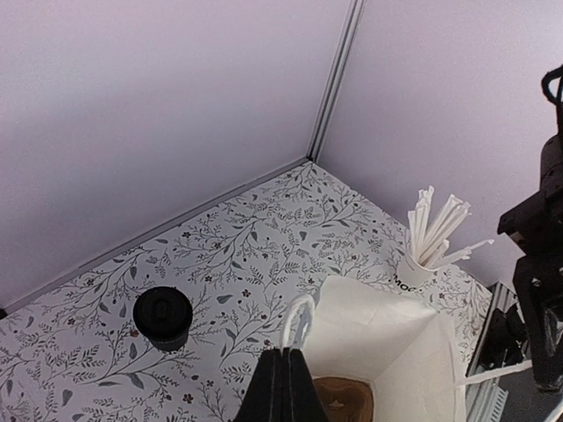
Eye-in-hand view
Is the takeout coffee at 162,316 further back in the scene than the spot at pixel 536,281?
yes
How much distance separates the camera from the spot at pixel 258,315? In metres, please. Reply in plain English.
The z-distance from the camera to the spot at pixel 258,315 is 0.556 metres.
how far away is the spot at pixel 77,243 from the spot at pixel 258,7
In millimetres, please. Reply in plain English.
The direct distance between the spot at pixel 258,7 and the spot at pixel 77,243 works out to 589 millimetres.
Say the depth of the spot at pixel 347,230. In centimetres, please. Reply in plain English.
The spot at pixel 347,230 appears at a camera distance of 78.0 centimetres.
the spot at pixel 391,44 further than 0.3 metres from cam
yes
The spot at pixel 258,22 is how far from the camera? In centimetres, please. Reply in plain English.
The distance from the camera to the spot at pixel 258,22 is 53.5 centimetres.
